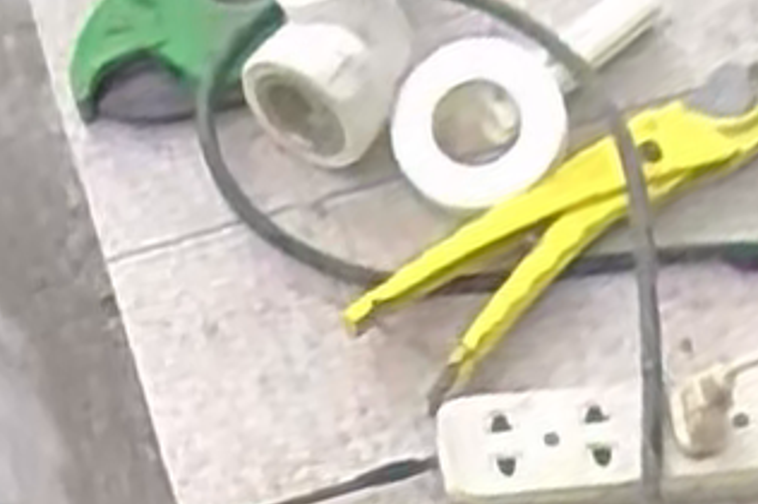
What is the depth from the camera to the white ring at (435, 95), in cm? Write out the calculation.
Edges: (390, 125), (568, 125)
Real size parallel to the image plane ≈ 7.1 cm
Apparent size = 568 - 390 = 178 px
Focal length ≈ 1730 px
Depth = focal length × real size / apparent size = 1730 × 7.1 / 178 = 69.0 cm
